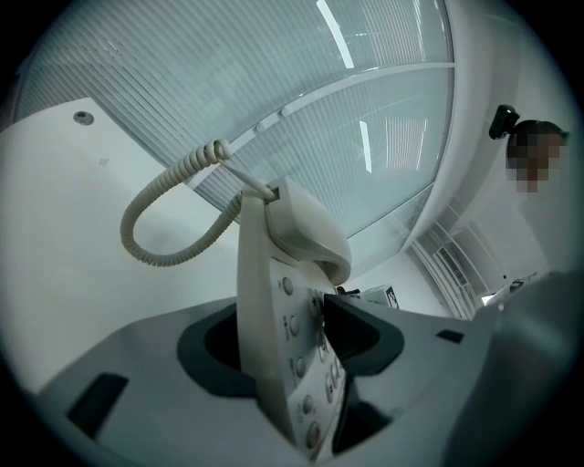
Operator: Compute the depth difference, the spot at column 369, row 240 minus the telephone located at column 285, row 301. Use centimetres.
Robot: 127.3 cm
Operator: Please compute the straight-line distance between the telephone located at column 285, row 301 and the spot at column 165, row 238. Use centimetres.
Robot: 33.2 cm
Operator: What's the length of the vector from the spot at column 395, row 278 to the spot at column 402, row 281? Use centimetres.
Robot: 17.2 cm
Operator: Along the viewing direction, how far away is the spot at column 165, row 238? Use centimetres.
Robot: 24.1 cm
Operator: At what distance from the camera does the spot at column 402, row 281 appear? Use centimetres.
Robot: 231.5 cm
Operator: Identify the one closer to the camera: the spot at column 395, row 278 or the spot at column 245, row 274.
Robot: the spot at column 245, row 274
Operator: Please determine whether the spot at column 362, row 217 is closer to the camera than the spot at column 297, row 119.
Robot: no
